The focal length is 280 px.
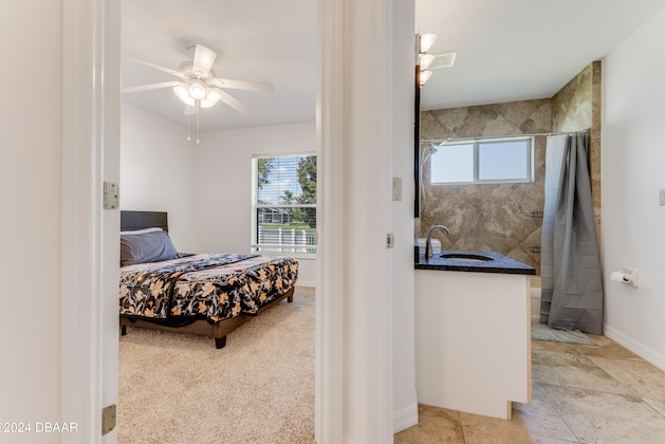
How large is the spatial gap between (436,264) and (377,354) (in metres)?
0.65

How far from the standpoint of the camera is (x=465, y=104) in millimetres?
3715

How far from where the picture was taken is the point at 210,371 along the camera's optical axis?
1.92m

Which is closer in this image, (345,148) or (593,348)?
(345,148)

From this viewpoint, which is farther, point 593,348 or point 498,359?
point 593,348

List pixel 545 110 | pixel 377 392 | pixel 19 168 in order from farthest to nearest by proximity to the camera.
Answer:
pixel 545 110 > pixel 377 392 > pixel 19 168

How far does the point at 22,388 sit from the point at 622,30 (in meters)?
4.03

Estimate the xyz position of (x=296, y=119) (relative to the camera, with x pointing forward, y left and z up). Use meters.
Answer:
(4.32, 0.56, 1.58)

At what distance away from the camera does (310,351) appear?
7.32 ft

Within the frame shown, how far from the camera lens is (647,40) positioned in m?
2.11

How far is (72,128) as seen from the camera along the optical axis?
84 centimetres

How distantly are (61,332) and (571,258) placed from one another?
3637mm

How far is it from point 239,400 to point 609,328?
3.13m

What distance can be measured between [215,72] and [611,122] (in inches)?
149

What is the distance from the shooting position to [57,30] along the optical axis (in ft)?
2.82

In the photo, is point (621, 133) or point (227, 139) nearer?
point (621, 133)

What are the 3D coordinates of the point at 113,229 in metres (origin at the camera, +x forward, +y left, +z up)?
(0.91, 0.72, -0.03)

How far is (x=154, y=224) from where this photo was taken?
3.96 m

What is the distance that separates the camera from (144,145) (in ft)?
12.8

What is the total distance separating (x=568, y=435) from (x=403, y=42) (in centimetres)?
208

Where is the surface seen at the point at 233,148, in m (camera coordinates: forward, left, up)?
(4.74, 1.69, 1.25)

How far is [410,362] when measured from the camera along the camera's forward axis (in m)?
1.43

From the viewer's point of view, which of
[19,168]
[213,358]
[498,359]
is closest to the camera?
[19,168]
